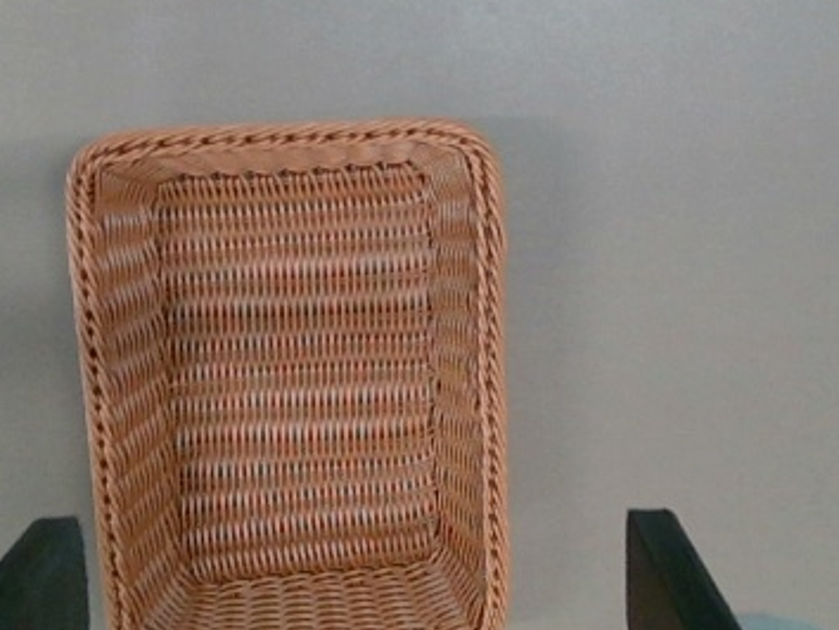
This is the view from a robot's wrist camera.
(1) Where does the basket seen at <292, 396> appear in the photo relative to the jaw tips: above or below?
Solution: Above.
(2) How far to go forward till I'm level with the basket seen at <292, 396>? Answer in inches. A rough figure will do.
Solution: Around 16 in.
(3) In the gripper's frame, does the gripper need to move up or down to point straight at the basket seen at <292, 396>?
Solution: Down.
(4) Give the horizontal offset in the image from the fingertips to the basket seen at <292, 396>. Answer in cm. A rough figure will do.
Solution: 7 cm to the left.
